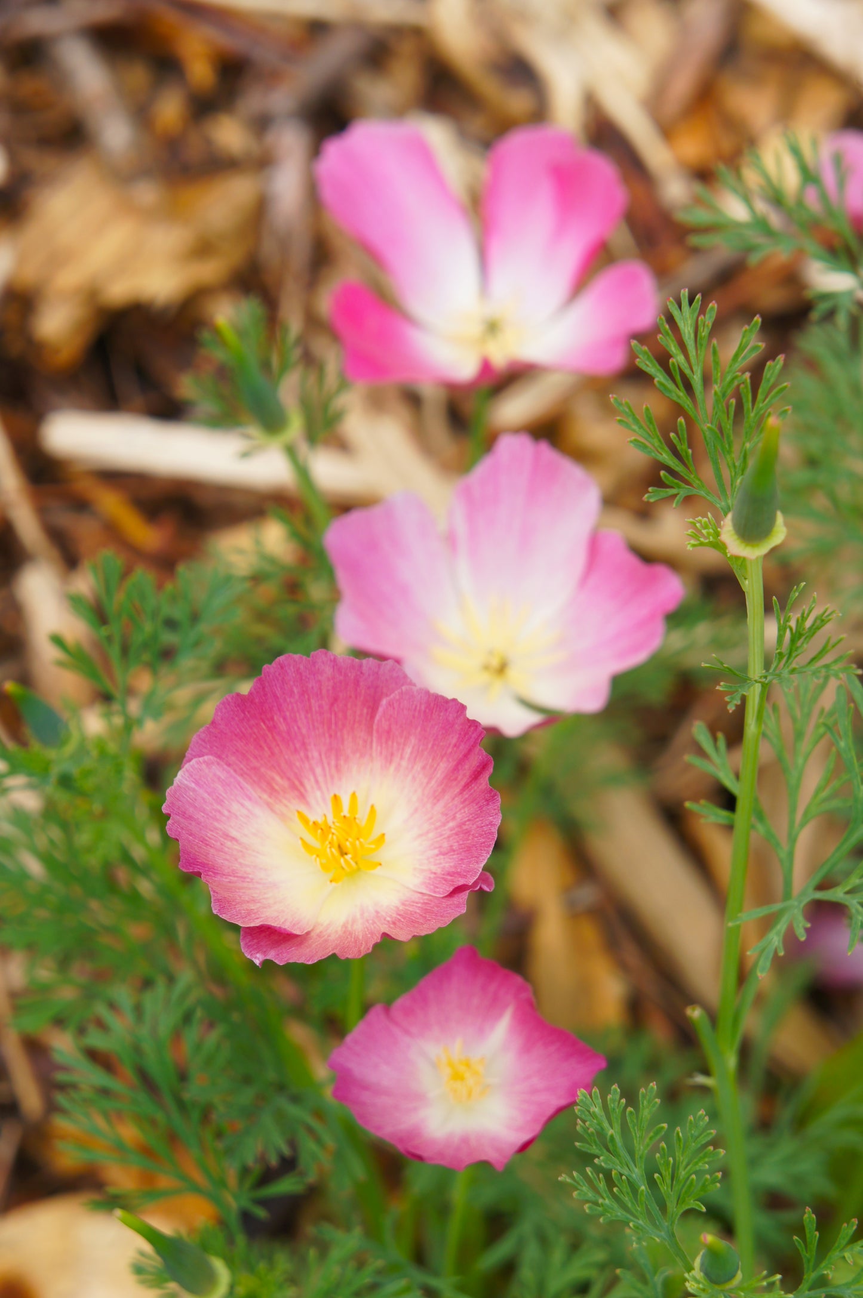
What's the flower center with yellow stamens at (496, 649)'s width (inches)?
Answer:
About 0.9 in
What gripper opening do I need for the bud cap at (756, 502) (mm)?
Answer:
About 6 mm
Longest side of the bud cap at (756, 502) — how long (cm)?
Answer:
About 1.8 cm
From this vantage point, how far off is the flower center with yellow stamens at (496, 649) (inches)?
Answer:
About 11.7 in
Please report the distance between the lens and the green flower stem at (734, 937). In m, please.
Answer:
About 0.243 m
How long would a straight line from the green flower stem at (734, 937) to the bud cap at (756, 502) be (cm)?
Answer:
About 6.2 cm
